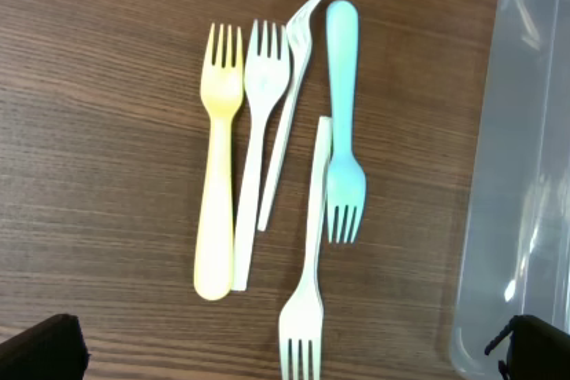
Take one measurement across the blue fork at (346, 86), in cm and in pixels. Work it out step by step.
True size ≈ 15.8 cm
Endpoints: (346, 0), (346, 243)
Size in the image = 243 - 0 = 243 px
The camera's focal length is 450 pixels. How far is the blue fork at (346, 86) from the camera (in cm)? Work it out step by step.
Depth = focal length · true size / size in the image = 450 · 15.8 / 243 = 29.3 cm
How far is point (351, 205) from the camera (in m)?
0.275
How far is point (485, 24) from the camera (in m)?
0.330
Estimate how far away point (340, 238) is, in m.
0.280
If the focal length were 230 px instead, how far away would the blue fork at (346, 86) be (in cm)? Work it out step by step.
Depth = focal length · true size / size in the image = 230 · 15.8 / 243 = 15.0 cm
